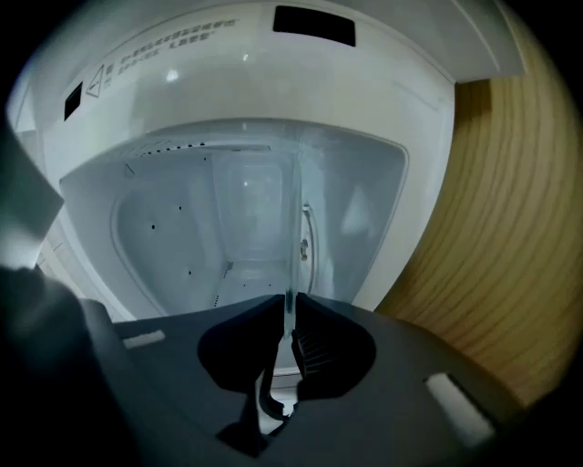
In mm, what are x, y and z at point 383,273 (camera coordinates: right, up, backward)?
(48, -22, -63)

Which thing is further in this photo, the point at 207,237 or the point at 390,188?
the point at 207,237

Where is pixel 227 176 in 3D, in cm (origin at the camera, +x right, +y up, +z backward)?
(-13.9, 11.7, -26.7)

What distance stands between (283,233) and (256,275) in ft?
0.430

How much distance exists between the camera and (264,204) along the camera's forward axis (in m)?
0.311

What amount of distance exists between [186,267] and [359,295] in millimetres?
258

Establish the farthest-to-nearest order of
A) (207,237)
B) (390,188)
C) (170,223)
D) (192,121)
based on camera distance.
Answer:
1. (207,237)
2. (170,223)
3. (390,188)
4. (192,121)

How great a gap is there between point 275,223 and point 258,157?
6.18 inches

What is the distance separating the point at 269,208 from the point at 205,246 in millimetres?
164

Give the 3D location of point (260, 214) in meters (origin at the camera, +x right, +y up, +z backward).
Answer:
(-0.077, 0.039, -0.320)

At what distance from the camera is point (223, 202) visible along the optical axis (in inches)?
11.37

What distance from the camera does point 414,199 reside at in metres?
0.043

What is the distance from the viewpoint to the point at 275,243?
361 millimetres

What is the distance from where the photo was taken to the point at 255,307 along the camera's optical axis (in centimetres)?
7.6

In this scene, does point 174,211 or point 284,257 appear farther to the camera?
point 284,257

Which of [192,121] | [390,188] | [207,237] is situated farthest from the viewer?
[207,237]

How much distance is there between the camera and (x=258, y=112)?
1.02 inches

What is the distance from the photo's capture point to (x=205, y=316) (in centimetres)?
5.9

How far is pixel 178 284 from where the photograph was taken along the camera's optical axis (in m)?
0.175

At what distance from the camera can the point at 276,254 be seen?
1.227 feet

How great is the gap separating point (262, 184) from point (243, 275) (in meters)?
0.231

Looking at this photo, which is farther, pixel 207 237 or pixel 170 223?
pixel 207 237

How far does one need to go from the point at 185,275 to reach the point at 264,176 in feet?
0.804
